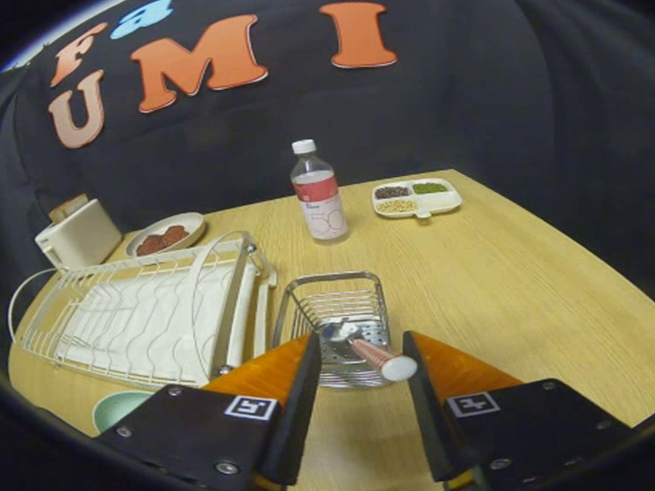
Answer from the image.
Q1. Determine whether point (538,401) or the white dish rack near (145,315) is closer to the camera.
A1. Point (538,401).

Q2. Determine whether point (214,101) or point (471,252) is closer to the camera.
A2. Point (471,252).

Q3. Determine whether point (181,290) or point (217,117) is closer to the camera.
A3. Point (181,290).

